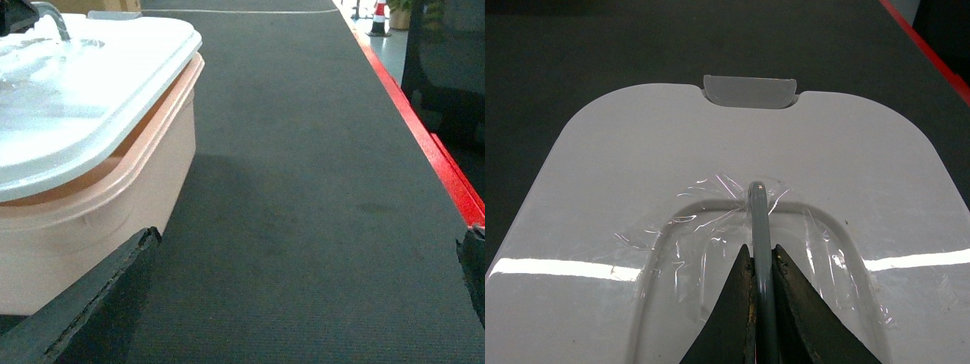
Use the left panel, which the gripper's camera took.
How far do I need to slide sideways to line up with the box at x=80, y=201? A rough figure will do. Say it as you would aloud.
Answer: left one hundred twenty-two millimetres
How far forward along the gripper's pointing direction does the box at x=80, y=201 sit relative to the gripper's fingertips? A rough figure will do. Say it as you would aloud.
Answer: ninety-seven millimetres
